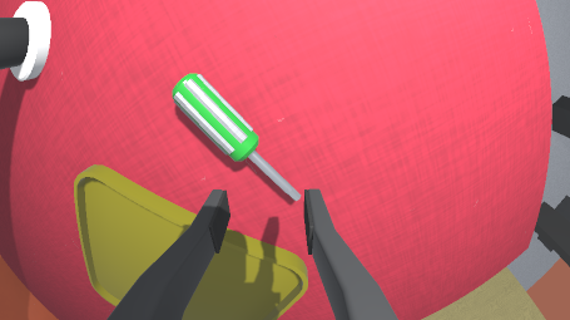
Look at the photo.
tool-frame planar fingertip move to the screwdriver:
3 centimetres left, 2 centimetres up
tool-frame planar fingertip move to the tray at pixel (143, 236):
15 centimetres left, 10 centimetres down
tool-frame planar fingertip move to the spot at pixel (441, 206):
17 centimetres right, 7 centimetres down
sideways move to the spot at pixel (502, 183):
27 centimetres right
